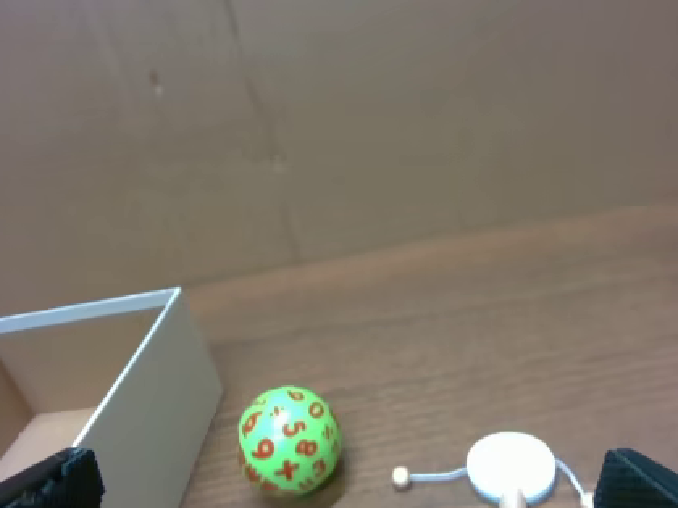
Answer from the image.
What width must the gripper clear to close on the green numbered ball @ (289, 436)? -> Close to 61 millimetres.
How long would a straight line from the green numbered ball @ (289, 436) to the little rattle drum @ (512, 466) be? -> Estimated: 131 millimetres.
